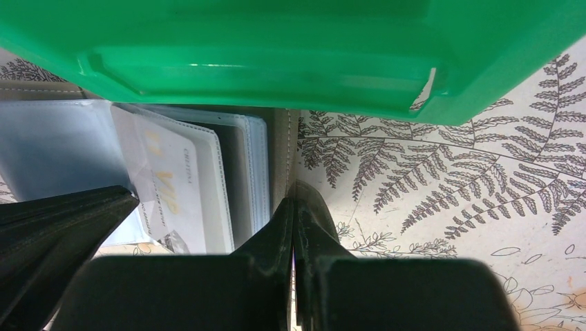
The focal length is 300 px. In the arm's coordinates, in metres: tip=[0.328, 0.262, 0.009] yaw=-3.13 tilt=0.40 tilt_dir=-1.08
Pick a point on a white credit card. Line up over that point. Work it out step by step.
White credit card: pixel (157, 151)
Going straight down, the gripper lands at: (296, 199)
Offset right in the image ≈ -0.064 m
Offset up in the image ≈ 0.029 m
Image right, in the arm's axes = (cos(yaw), sin(yaw)) = (cos(-3.13), sin(-3.13)) = (-1.000, -0.012)
Image up, in the arm's axes = (-sin(yaw), cos(yaw)) = (0.012, -1.000)
Move = offset right · image right + offset up · image up = -0.064 · (-1.000, -0.012) + 0.029 · (0.012, -1.000) = (0.064, -0.028) m
Goal = tip + move = (0.328, 0.262) + (0.064, -0.028) = (0.392, 0.234) m
Length of the move = √(0.064² + (-0.028)²) = 0.070 m
Already lined up (within 0.02 m)? 0.070 ≥ 0.02, so no
